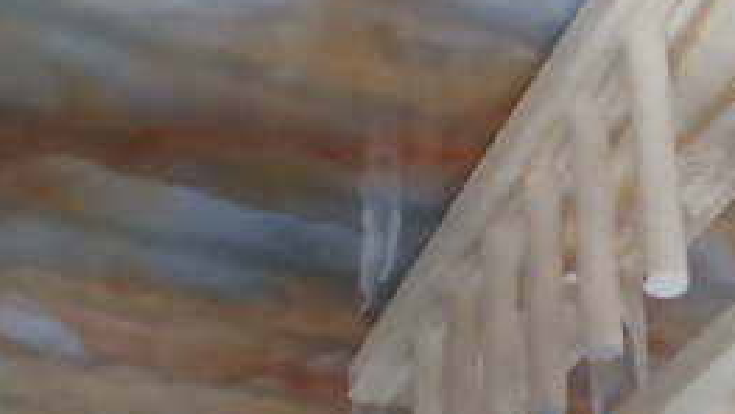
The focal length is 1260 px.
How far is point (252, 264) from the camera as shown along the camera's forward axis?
1.259 feet

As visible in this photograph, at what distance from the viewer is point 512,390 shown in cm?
30.8

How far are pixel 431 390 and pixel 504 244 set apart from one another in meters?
0.061

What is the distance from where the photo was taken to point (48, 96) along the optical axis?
325 millimetres

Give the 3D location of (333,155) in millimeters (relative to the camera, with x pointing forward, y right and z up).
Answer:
(339, -9, 14)

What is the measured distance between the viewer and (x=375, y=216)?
14.23 inches

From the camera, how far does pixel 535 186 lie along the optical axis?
0.320 m

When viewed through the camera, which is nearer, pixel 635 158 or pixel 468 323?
pixel 635 158

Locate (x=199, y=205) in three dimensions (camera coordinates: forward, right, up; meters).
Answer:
(0.359, -0.046, 0.000)

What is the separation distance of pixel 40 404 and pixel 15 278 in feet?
0.271

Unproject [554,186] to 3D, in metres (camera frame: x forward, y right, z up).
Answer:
(0.316, 0.047, 0.005)

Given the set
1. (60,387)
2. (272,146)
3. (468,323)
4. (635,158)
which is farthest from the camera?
(60,387)

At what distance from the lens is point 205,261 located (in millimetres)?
383

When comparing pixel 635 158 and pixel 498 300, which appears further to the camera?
pixel 498 300

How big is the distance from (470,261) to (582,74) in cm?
8.3

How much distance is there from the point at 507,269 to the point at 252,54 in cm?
8.7

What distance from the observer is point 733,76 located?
0.942 ft

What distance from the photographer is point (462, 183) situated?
347 millimetres

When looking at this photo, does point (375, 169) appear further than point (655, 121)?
Yes

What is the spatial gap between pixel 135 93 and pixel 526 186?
0.099 m

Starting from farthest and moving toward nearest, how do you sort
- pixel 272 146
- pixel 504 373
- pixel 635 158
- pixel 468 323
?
1. pixel 468 323
2. pixel 272 146
3. pixel 504 373
4. pixel 635 158

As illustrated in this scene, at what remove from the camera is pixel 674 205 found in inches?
9.82

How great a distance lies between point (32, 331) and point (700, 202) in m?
0.217
